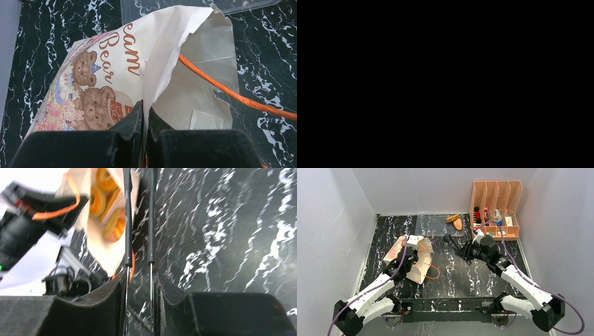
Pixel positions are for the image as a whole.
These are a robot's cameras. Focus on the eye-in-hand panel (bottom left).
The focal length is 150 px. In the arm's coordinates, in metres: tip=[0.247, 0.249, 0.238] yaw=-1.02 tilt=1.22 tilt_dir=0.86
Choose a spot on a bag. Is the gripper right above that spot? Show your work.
Bag: pixel (101, 243)
Going straight down, the gripper lands at: (208, 280)
Offset right in the image ≈ -0.241 m
Offset up in the image ≈ 0.102 m
Image right, in the arm's axes = (cos(yaw), sin(yaw)) = (cos(-1.02), sin(-1.02)) = (0.523, -0.852)
Image up, in the arm's axes = (-sin(yaw), cos(yaw)) = (0.852, 0.523)
Move = offset right * image right + offset up * image up = -0.241 * (0.523, -0.852) + 0.102 * (0.852, 0.523) = (-0.039, 0.259) m
Goal = tip + move = (0.247, 0.249) + (-0.039, 0.259) = (0.208, 0.508) m
Distance to move = sqrt((-0.039)^2 + 0.259^2) = 0.262 m
Lined up (within 0.02 m)? 0.262 >= 0.02, so no
